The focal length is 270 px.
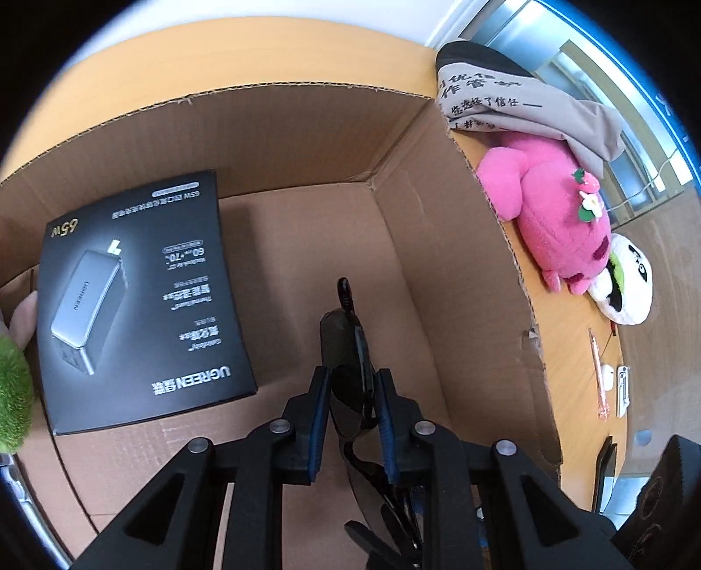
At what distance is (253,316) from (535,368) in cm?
14.2

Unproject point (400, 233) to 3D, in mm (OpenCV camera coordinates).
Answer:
(31, -45, 168)

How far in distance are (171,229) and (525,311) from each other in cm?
15.2

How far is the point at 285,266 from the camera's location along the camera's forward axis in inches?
5.80

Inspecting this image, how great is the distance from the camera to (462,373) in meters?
0.145

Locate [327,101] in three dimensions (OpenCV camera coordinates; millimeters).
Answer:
(-11, -92, 97)

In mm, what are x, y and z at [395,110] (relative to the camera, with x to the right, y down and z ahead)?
(23, -102, 114)

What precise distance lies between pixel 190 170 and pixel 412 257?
13.7cm

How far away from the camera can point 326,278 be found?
6.10 inches

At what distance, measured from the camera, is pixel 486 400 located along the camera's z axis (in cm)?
13.1

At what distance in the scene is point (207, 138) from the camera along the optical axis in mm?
90

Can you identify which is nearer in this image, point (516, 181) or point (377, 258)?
point (377, 258)

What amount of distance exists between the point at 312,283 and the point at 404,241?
2.54 inches

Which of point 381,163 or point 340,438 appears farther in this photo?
point 381,163

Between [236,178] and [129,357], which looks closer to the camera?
[129,357]

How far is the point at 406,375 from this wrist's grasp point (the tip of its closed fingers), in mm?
44

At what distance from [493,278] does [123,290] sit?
15.8 cm

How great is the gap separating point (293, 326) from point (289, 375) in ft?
0.084

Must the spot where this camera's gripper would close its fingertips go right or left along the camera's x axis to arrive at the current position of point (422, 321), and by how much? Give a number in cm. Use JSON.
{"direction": "right", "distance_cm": 4.6}

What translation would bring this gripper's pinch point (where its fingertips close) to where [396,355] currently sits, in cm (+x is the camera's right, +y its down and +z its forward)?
(2.7, -0.3, 2.8)

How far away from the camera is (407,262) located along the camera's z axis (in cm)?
16.8

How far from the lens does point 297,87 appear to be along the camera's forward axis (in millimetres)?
84

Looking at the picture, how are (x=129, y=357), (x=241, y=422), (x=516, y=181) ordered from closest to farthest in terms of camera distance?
(x=129, y=357), (x=241, y=422), (x=516, y=181)

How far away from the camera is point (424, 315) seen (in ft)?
0.544

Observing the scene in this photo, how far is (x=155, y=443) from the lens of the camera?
96 millimetres

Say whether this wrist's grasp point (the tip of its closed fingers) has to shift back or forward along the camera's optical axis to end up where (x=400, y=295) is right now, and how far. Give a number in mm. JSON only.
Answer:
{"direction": "forward", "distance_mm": 40}

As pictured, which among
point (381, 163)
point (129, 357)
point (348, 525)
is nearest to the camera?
point (129, 357)
